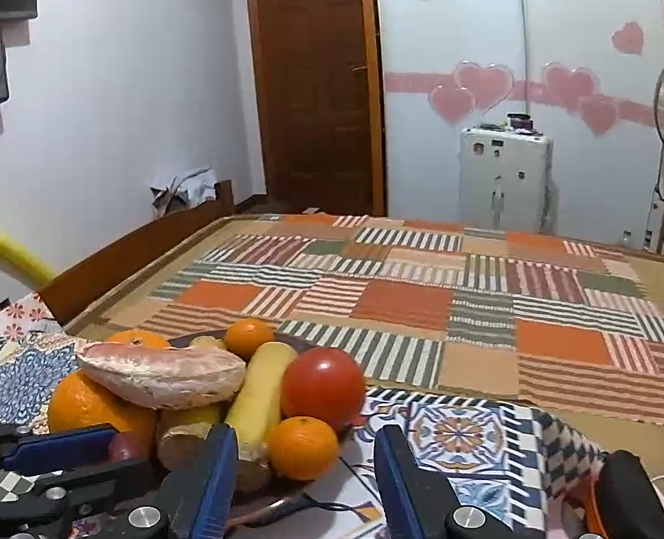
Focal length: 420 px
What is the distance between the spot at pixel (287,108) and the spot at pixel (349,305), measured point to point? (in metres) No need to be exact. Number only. 2.3
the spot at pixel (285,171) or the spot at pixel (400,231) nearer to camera spot at pixel (400,231)
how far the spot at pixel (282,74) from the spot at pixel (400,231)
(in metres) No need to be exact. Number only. 1.9
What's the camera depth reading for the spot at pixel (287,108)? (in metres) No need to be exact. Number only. 2.7
